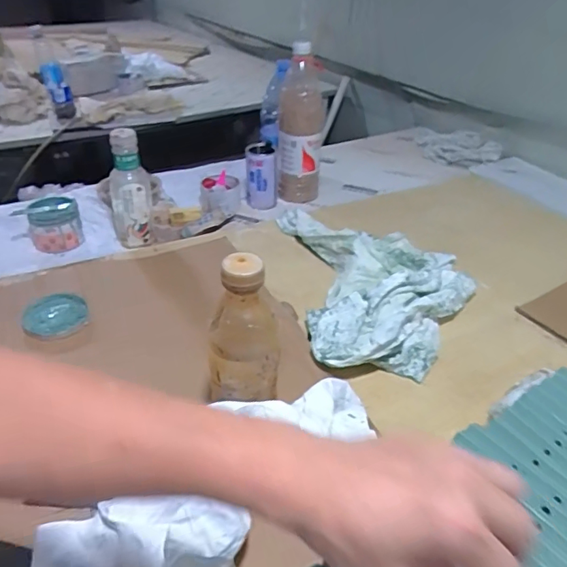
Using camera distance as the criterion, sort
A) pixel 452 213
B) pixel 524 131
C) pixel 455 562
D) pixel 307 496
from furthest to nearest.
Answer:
pixel 524 131
pixel 452 213
pixel 307 496
pixel 455 562

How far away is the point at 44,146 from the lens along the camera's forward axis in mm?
1470

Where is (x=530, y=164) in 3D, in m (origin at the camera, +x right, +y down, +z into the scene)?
(0.573, -0.276, 1.169)

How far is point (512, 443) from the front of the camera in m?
0.38

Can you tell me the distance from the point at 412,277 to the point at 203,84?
1.54m

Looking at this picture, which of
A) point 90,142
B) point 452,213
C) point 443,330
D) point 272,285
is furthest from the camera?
point 90,142

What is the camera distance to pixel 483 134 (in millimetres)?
1297

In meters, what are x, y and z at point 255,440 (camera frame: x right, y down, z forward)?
(-0.014, 0.080, 0.257)

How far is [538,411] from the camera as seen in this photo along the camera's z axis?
0.40 m

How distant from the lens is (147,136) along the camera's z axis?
2210 millimetres

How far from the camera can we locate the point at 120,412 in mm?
260

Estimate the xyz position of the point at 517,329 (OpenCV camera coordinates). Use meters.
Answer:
(0.333, 0.065, 0.717)

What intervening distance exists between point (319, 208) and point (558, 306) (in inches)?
19.64

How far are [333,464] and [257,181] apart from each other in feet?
2.74

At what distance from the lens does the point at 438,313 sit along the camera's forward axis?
2.292 feet

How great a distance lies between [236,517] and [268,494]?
191 mm

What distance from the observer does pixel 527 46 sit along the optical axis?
1778 mm

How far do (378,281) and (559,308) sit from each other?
0.28 m

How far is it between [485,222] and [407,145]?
16.83 inches

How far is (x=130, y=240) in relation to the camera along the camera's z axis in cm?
91.1

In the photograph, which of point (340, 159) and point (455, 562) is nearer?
point (455, 562)

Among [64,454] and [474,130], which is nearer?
[64,454]

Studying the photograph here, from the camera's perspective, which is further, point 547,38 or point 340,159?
point 547,38
